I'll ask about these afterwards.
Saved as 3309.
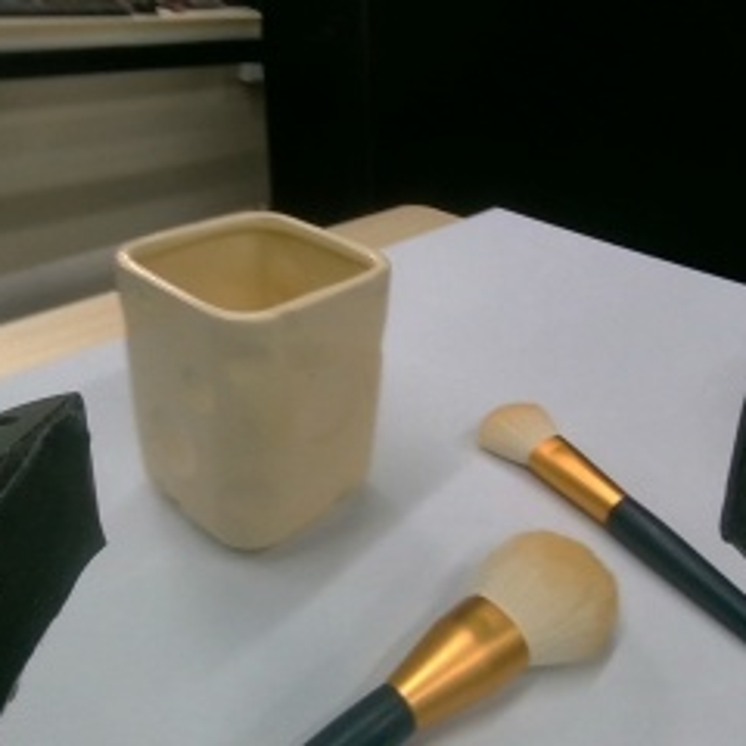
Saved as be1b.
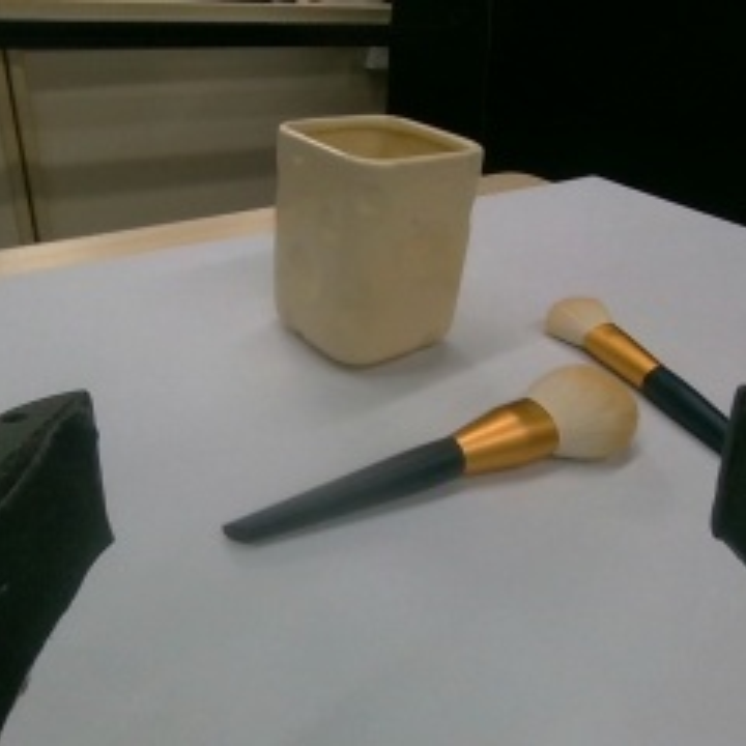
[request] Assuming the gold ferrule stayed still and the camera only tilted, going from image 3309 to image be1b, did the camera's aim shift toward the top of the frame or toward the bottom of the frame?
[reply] Toward the bottom of the frame
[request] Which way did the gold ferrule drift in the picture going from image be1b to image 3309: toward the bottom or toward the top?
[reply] Toward the bottom
